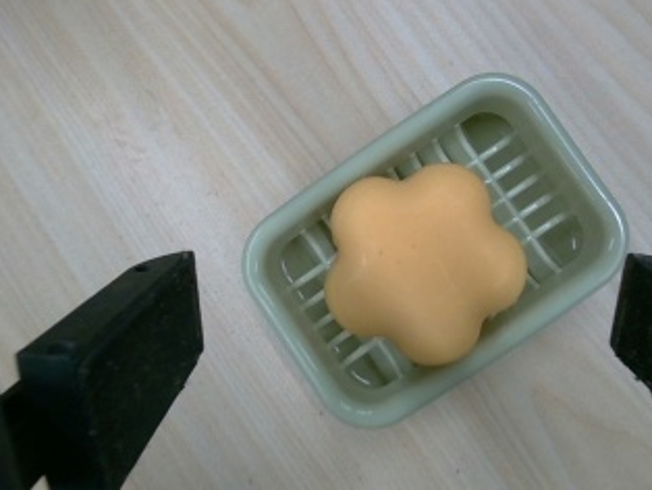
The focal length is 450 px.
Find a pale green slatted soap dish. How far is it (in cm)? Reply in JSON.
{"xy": [489, 129], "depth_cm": 17.0}
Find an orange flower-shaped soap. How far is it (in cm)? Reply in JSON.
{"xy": [428, 273], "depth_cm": 13.2}
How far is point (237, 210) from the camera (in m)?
0.19
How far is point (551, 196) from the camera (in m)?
0.17
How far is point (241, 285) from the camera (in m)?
0.19
